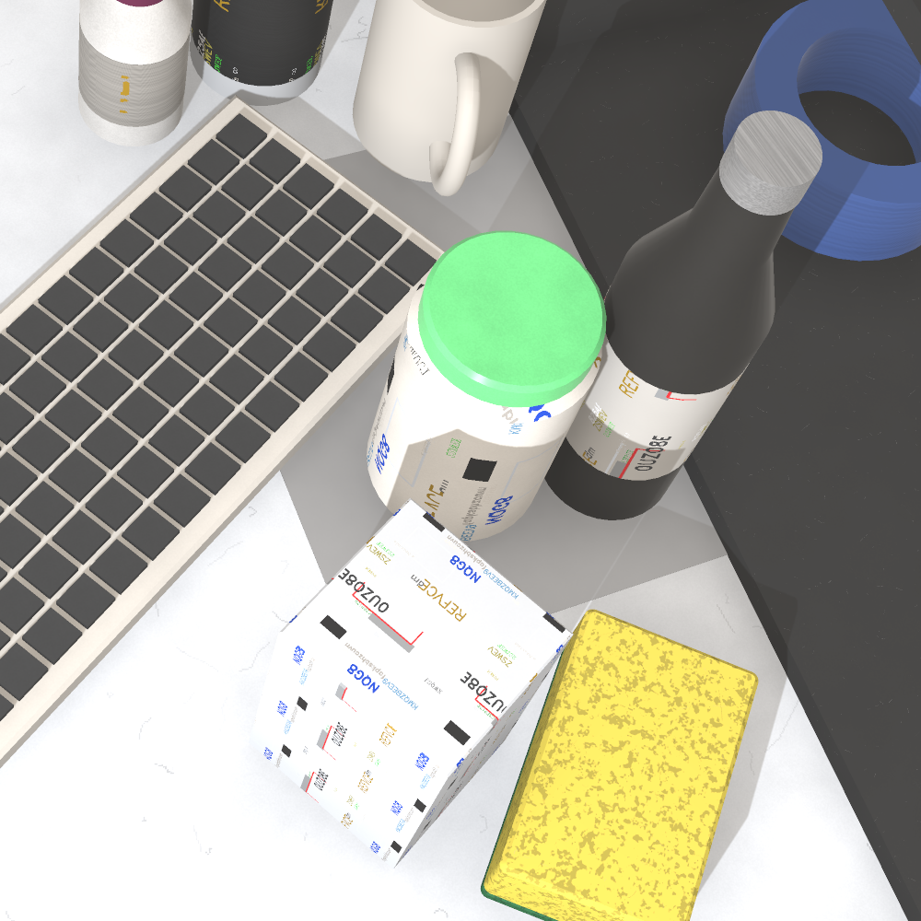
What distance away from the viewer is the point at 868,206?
2.822 feet

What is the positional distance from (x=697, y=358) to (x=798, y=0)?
32.8 cm

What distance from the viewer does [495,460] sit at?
73.9 cm

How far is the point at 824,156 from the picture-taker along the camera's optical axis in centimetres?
86.1

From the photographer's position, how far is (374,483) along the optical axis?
809mm

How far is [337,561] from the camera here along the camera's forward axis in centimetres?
80.0

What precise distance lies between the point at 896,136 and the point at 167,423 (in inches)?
15.07

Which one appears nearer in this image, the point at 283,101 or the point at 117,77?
the point at 117,77

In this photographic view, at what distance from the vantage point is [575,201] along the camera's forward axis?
88.5cm

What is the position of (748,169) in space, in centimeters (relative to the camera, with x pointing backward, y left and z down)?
(-63.4, -9.3, -9.4)

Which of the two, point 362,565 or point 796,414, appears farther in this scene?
point 796,414

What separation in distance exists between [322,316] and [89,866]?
24.9 centimetres

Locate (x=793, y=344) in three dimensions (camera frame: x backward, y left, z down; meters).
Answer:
(-0.873, -0.148, -0.051)

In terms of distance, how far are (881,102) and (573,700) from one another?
360 mm

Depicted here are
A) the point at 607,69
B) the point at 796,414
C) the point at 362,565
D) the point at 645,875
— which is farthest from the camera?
the point at 607,69

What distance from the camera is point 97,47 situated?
815 mm

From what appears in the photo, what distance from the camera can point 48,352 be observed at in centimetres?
79.9
